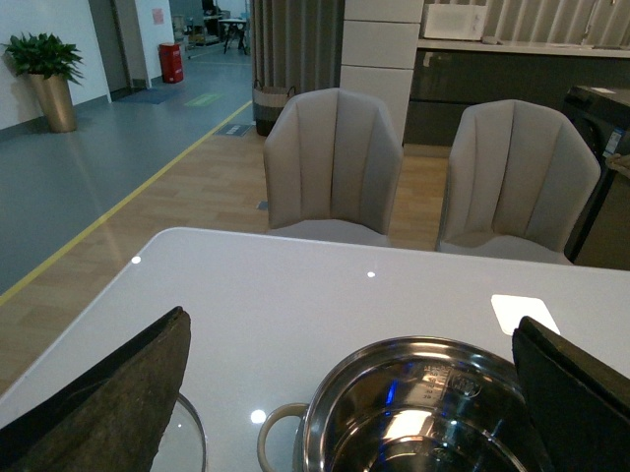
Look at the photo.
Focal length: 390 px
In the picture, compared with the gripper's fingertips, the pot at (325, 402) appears lower.
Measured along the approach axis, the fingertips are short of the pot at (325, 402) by 0.15 metres.
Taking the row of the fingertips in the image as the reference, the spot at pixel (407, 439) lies below it.
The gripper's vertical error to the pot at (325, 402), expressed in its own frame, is 0.22 metres down.
